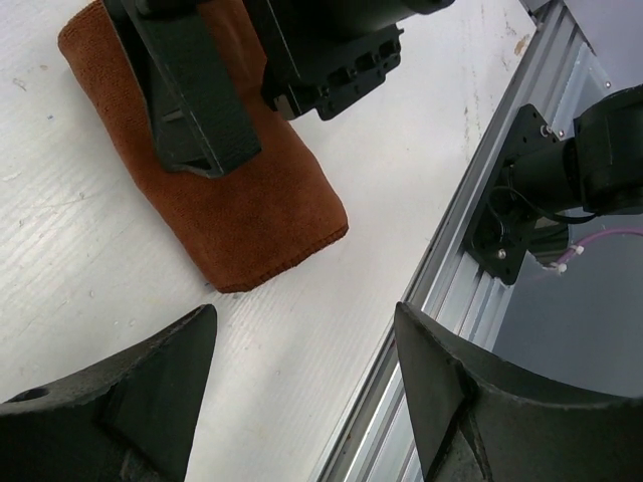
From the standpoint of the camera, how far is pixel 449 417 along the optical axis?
3.49 inches

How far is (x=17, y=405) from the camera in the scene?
64 mm

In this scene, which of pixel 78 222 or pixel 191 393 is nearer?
pixel 191 393

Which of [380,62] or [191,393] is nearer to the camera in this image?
[191,393]

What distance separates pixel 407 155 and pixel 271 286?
0.546 feet

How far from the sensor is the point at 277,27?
0.12 meters

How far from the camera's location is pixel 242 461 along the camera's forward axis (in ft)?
0.75

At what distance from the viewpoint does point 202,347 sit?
0.13 metres

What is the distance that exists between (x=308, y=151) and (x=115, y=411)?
17.5 cm

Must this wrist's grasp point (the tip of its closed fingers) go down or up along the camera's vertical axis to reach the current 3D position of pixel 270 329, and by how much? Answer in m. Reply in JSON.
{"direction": "down", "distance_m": 0.030}

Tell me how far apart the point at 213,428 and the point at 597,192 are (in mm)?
312

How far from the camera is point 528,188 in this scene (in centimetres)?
35.7

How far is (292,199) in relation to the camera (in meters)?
0.21

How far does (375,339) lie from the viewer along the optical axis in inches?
11.43

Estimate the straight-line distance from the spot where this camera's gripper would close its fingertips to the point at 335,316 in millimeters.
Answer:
130

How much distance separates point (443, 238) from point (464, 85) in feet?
0.53

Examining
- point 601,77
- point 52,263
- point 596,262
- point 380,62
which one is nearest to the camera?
point 380,62

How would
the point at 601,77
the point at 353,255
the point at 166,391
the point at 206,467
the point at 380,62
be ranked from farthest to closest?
the point at 601,77 > the point at 353,255 > the point at 206,467 > the point at 380,62 > the point at 166,391

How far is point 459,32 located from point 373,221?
23.8 cm

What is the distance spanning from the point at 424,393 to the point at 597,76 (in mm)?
603

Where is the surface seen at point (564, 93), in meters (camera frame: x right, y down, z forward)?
(0.290, -0.185, 0.476)

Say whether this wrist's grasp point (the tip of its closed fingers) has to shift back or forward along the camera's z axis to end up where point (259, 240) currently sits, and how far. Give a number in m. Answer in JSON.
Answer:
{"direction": "forward", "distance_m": 0.059}

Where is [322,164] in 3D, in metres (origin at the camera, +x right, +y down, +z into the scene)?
(-0.004, -0.058, 0.286)

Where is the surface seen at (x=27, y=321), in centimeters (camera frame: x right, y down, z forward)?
(-14.5, 3.7, 18.7)

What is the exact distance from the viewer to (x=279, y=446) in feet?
0.79

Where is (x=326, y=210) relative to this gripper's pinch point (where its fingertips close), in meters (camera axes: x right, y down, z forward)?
(0.007, -0.043, 0.071)

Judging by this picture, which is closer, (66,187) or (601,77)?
(66,187)
